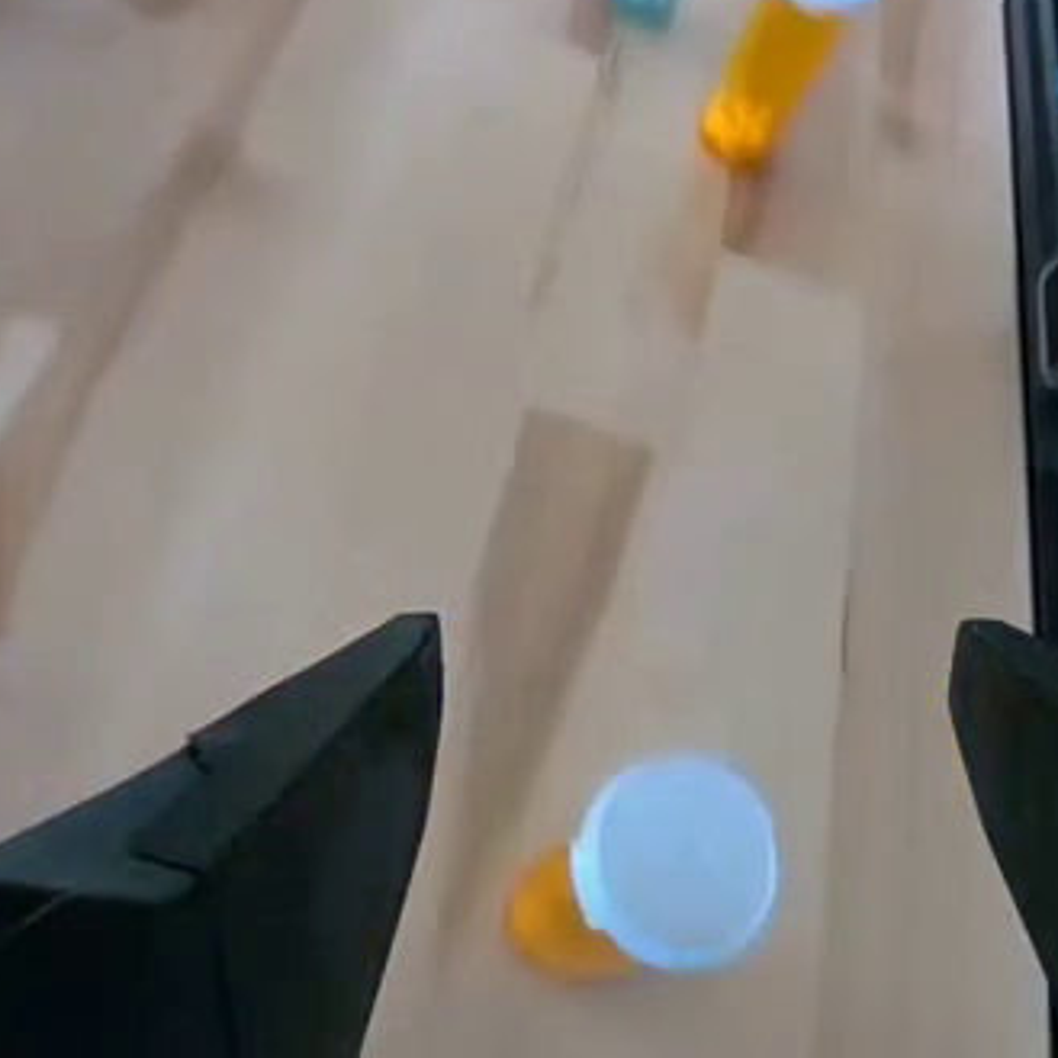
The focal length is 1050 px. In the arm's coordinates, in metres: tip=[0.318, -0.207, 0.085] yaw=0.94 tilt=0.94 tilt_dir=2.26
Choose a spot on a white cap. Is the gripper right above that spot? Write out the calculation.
White cap: pixel (635, 869)
Going straight down, the gripper lands at: (494, 870)
Gap right in the image ≈ 0.005 m
Gap up in the image ≈ -0.012 m
Image right, in the arm's axes = (cos(yaw), sin(yaw)) = (cos(0.94), sin(0.94)) = (0.590, 0.808)
Image up, in the arm's axes = (-sin(yaw), cos(yaw)) = (-0.808, 0.590)
Move = gap right * image right + gap up * image up = 0.005 * (0.590, 0.808) + (-0.012) * (-0.808, 0.590) = (0.013, -0.003) m
Goal = tip + move = (0.318, -0.207) + (0.013, -0.003) = (0.331, -0.210) m
Length of the move = sqrt(0.013^2 + (-0.003)^2) = 0.013 m
Lined up (within 0.02 m)? 0.013 < 0.02, so yes
